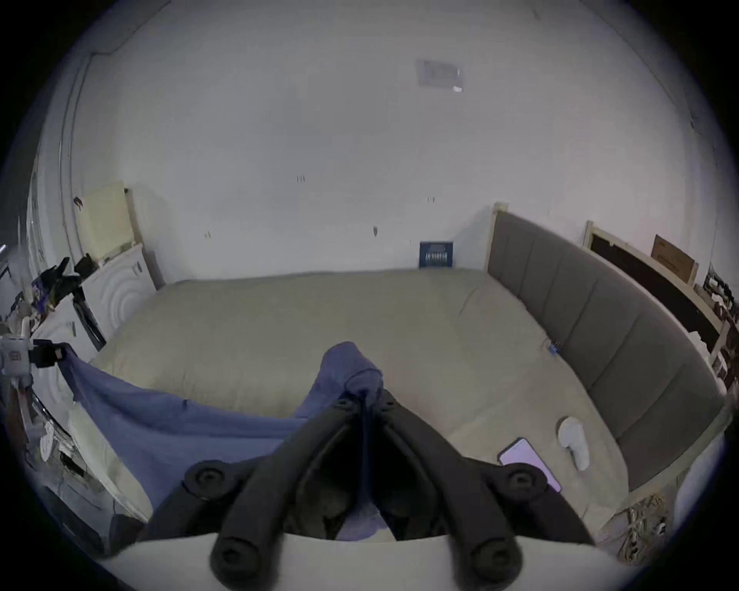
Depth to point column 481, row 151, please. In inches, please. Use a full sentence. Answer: The image puts point column 481, row 151 at a depth of 31 inches.
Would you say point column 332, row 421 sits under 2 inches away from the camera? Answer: No.
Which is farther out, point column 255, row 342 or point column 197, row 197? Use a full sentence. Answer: Of the pair point column 255, row 342 and point column 197, row 197, the one farther out is point column 197, row 197.
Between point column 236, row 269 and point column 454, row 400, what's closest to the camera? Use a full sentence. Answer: Between point column 236, row 269 and point column 454, row 400, the one that comes first in depth is point column 454, row 400.
